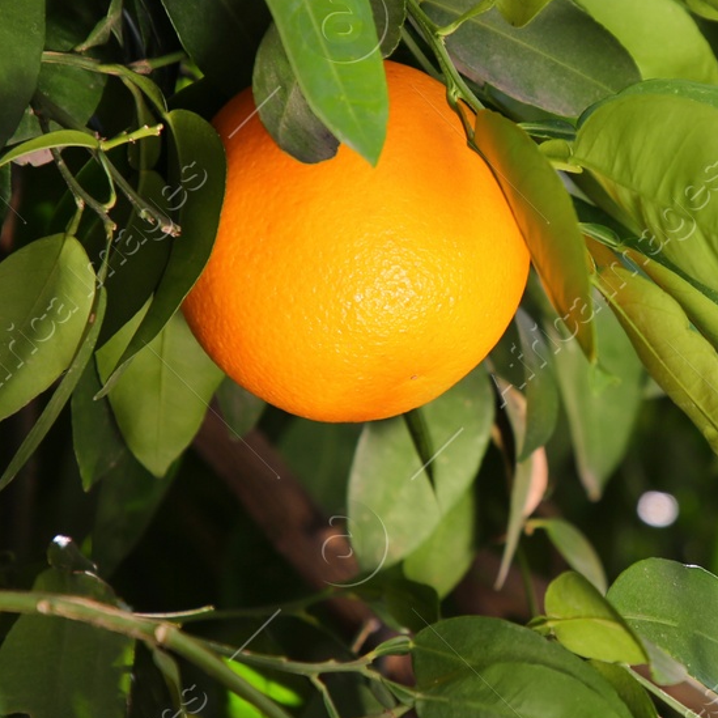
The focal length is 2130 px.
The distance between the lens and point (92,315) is 18 inches.
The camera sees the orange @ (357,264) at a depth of 18 inches.
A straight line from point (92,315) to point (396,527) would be 5 inches long.
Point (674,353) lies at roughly 18 inches from the camera.
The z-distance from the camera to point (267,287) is 19 inches.
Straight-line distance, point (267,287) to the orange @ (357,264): 1 inch.
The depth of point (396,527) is 22 inches.
